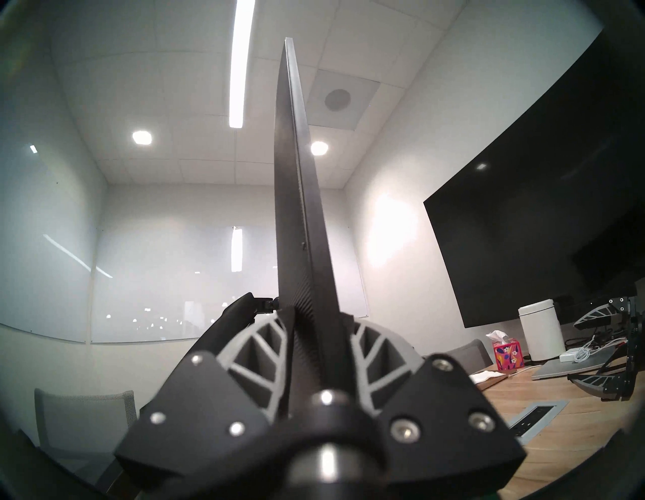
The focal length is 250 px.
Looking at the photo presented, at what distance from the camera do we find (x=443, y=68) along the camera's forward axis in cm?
167.1

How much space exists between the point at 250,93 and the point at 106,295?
2382mm

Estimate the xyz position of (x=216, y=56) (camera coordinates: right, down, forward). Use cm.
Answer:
(-76.5, -141.1, 158.2)

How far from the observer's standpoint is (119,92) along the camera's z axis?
5.262ft

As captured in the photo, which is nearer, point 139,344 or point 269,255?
point 139,344

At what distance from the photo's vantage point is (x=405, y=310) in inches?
90.33

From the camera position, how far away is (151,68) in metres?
1.519

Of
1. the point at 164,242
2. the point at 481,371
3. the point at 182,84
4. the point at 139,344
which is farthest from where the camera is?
the point at 164,242

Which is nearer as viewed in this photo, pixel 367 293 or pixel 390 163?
pixel 390 163

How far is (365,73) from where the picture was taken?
1908mm

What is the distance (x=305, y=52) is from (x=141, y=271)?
2.533 m

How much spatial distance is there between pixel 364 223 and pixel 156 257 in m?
2.378

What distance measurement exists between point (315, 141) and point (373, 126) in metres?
0.633

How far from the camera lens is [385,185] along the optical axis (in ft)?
8.266

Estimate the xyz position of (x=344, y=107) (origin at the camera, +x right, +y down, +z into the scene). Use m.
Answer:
(0.222, -1.339, 2.233)

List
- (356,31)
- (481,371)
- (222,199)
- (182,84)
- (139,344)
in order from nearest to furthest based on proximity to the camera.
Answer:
1. (481,371)
2. (356,31)
3. (182,84)
4. (139,344)
5. (222,199)

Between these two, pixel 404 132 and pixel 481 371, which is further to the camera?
pixel 404 132

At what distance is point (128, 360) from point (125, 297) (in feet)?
2.036

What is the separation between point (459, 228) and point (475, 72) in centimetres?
107.6

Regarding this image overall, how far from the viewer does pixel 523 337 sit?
1237mm

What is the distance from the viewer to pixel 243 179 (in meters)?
2.977

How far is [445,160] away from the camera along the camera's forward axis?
69.41 inches

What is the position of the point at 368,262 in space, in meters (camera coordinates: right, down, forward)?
(0.576, 0.168, 2.895)
